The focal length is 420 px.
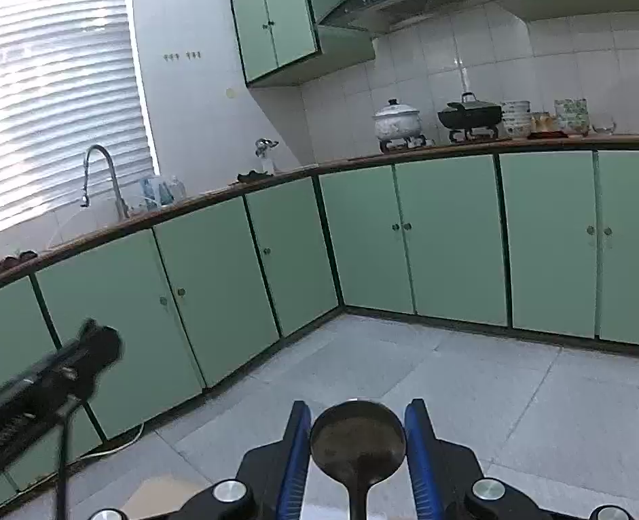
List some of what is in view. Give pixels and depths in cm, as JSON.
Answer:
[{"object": "pale table", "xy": [153, 497], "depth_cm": 42.6}, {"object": "dark metal spoon", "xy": [355, 442], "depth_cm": 11.3}]

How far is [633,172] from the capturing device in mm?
1014

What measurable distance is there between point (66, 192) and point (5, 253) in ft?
1.338

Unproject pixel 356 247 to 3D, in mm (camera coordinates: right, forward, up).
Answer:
(175, 2002, 59)

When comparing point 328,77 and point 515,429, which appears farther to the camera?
point 328,77

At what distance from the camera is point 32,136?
60.75 inches

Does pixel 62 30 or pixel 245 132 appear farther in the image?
pixel 245 132

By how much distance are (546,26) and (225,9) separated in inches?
70.84

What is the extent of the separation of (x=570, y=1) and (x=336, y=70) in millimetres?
1471

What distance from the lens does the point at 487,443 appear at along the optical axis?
1.022 metres

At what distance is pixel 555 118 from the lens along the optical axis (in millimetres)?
1316

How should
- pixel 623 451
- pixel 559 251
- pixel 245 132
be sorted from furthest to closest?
pixel 245 132
pixel 559 251
pixel 623 451

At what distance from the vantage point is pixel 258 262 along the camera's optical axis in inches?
71.61

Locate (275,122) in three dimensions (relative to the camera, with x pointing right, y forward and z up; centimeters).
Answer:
(-28.5, 251.1, 86.1)

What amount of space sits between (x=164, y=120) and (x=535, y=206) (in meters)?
1.799

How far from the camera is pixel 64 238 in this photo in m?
1.679

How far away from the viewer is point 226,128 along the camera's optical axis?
2277 mm

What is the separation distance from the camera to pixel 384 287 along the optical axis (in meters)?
1.965
